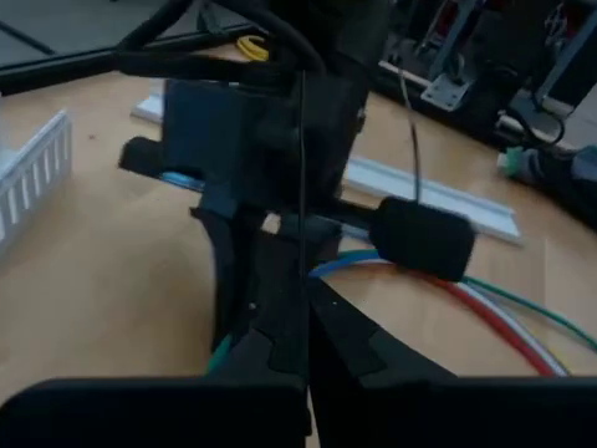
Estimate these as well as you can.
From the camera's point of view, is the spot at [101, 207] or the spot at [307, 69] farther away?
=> The spot at [101, 207].
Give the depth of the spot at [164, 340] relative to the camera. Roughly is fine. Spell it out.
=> Two hundred four millimetres.
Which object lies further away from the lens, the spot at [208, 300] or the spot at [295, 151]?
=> The spot at [208, 300].
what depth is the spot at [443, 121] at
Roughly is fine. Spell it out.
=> Six hundred three millimetres.
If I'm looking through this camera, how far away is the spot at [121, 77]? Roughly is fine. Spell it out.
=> Four hundred twenty-one millimetres.
